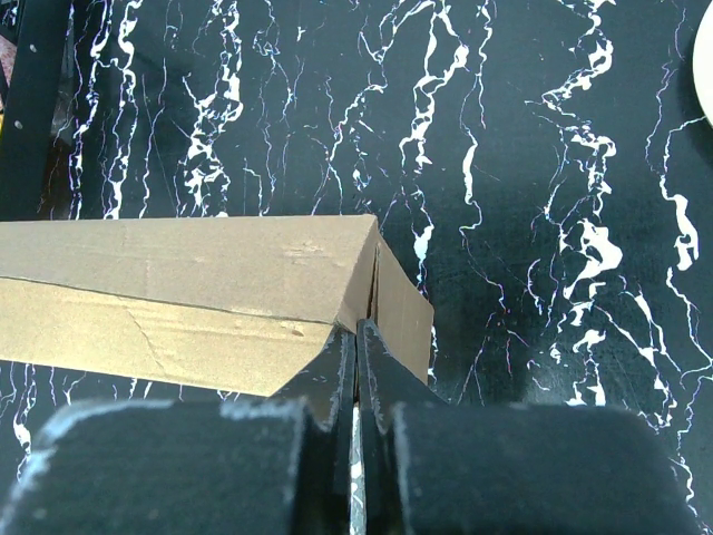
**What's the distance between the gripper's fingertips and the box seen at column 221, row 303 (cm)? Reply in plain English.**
The gap is 4.6 cm.

